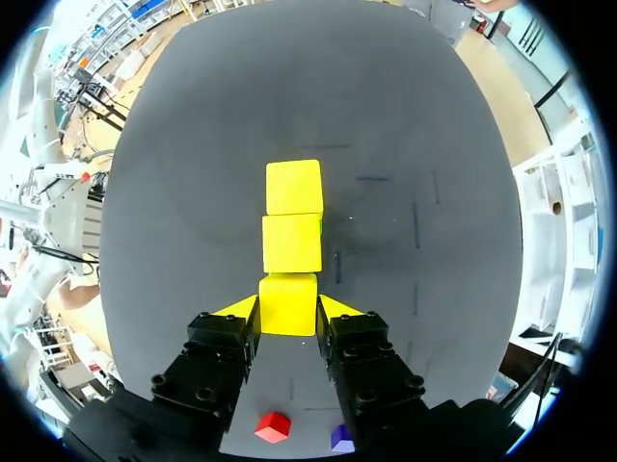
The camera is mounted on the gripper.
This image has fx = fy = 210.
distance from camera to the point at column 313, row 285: 3.7 inches
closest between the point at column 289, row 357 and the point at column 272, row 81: the point at column 289, row 357
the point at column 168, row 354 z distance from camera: 7.6 inches
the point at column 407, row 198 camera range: 7.3 inches
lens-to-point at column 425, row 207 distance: 7.1 inches
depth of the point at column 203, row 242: 8.0 inches
